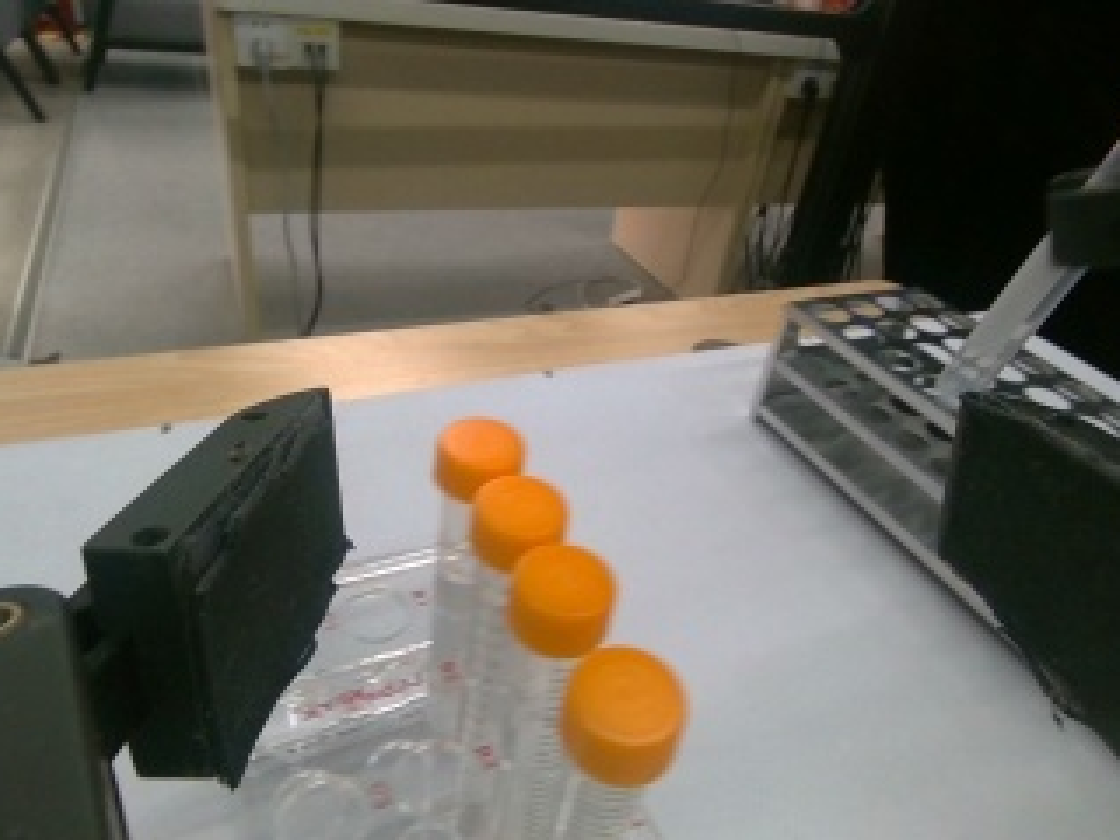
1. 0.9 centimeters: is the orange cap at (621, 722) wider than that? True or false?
true
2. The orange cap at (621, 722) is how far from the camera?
about 12.3 centimeters
